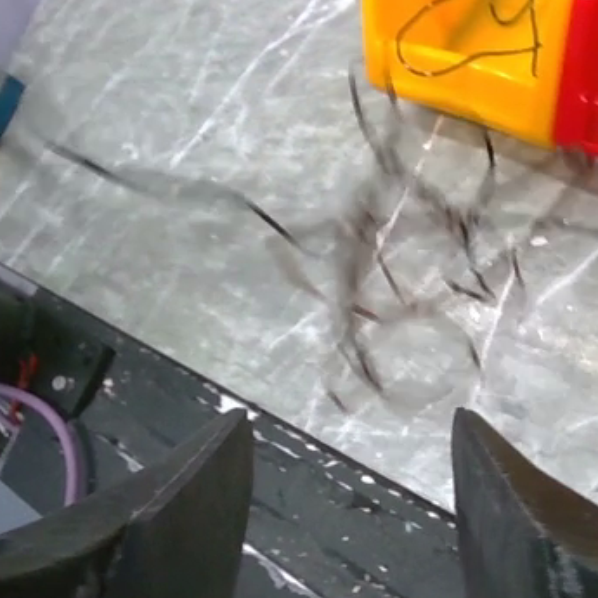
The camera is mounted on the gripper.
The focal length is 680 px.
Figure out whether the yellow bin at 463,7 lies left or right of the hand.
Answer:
Right, that's it.
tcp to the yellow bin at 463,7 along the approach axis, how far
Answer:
Close to 31.2 centimeters.
